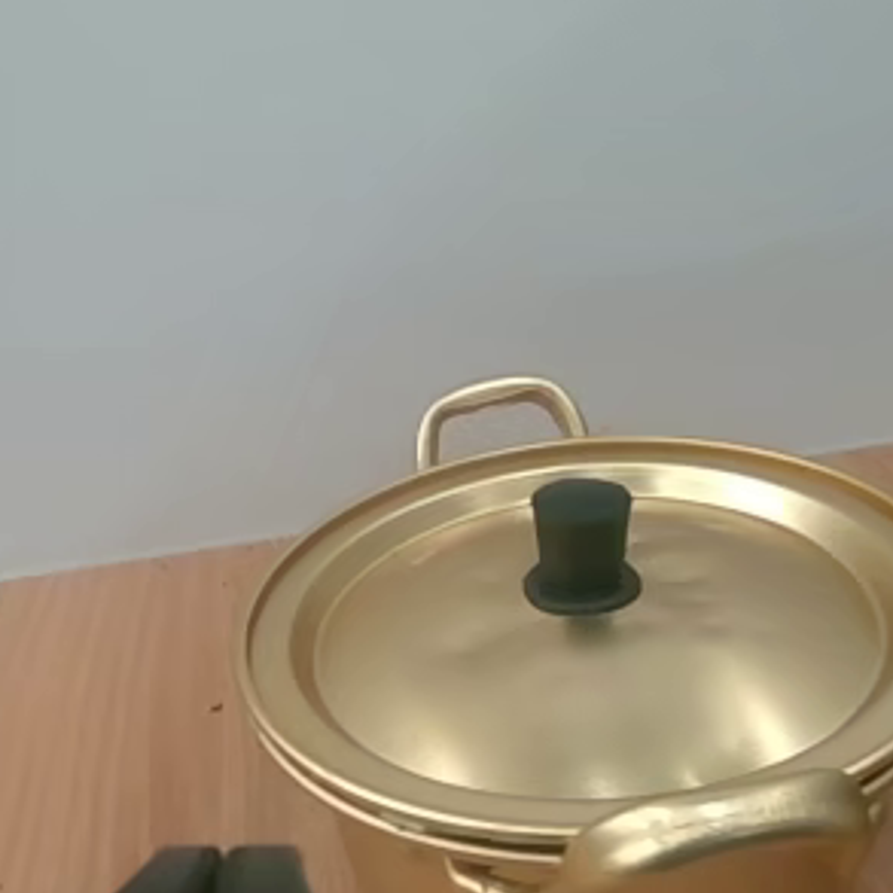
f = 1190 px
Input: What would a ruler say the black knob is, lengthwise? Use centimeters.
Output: 3 centimetres
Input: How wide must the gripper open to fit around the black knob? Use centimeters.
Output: 2 centimetres
